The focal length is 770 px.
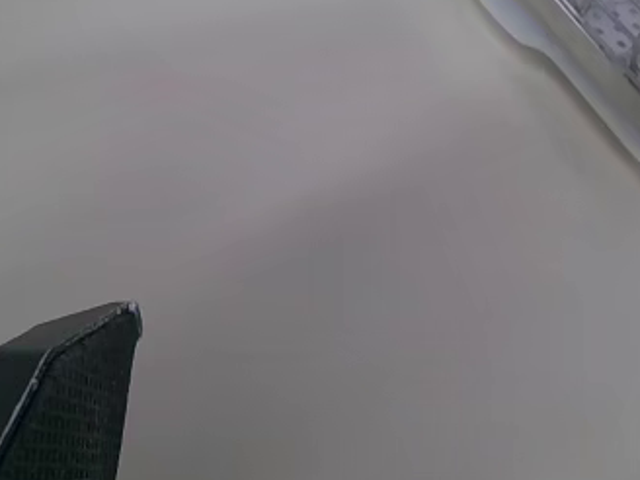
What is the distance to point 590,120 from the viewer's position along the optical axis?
0.995 feet

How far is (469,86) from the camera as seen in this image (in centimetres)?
30.6

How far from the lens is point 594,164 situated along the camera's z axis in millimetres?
289

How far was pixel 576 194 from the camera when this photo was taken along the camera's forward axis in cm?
27.8

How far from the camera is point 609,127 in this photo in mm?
299

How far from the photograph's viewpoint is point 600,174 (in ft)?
0.939

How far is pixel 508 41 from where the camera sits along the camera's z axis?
32.8 centimetres

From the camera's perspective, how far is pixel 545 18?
12.57 inches
